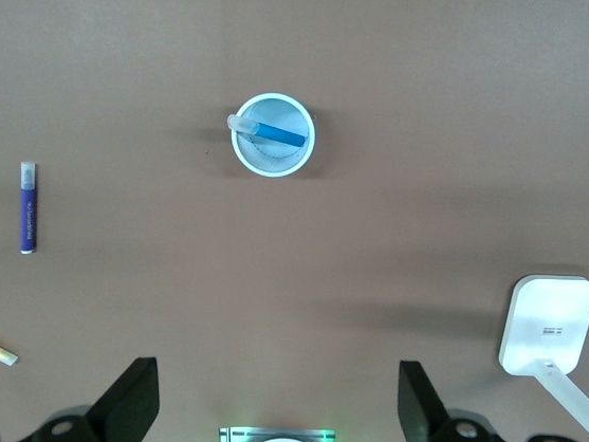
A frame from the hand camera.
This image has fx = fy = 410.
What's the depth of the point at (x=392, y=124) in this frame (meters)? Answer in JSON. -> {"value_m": 0.528}
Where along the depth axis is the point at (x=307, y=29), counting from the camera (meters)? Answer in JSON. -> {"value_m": 0.497}
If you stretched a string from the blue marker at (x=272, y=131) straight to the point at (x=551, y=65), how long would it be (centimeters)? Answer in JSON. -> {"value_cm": 36.2}
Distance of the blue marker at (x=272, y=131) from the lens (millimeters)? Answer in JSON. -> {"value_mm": 471}
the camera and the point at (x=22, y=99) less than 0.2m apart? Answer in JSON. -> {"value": false}
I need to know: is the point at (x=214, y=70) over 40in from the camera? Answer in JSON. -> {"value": false}
